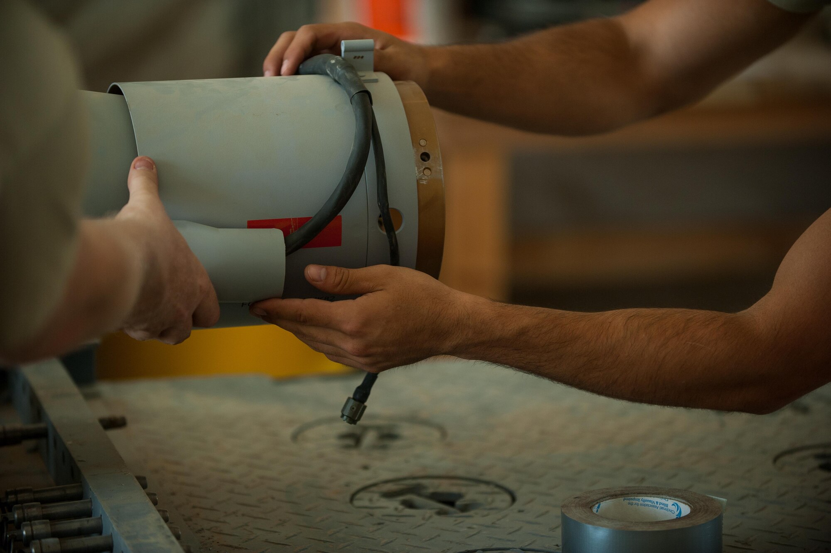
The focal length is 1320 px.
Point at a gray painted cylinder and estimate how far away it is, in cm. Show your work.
Pixel: (257, 163)
Endpoints: (90, 128), (417, 197)
Size in the image = √((417 - 90)² + (197 - 128)²) = 334 px
True size ≈ 28.0 cm
Distance = focal length · true size / size in the image = 1320 · 28.0 / 334 = 110.7 cm
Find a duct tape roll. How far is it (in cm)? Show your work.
Pixel: (641, 521)
Endpoints: (563, 521), (721, 521)
Size in the image = 721 - 563 = 158 px
True size ≈ 12.3 cm
Distance = focal length · true size / size in the image = 1320 · 12.3 / 158 = 102.8 cm
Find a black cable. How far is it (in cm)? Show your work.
Pixel: (350, 183)
Endpoints: (343, 59), (358, 420)
Size in the image = √((358 - 343)² + (420 - 59)²) = 361 px
True size ≈ 30.3 cm
Distance = focal length · true size / size in the image = 1320 · 30.3 / 361 = 110.8 cm
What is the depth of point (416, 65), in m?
1.391
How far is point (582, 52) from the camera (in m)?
1.558
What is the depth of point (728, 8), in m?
1.504
